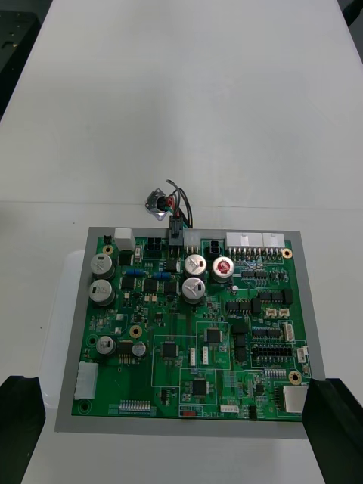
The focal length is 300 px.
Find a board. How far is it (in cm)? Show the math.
Position in the image: (222, 355)
Endpoints: (84, 326), (304, 331)
Size in pixels = √((304 - 84)² + (331 - 326)²) = 220 px
Physical size ≈ 17.3 cm
Distance from the camera = focal length × physical size / size in pixels = 300 × 17.3 / 220 = 23.6 cm
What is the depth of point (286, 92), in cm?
58.1
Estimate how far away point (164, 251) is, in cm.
26.3
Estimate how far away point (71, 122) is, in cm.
54.5
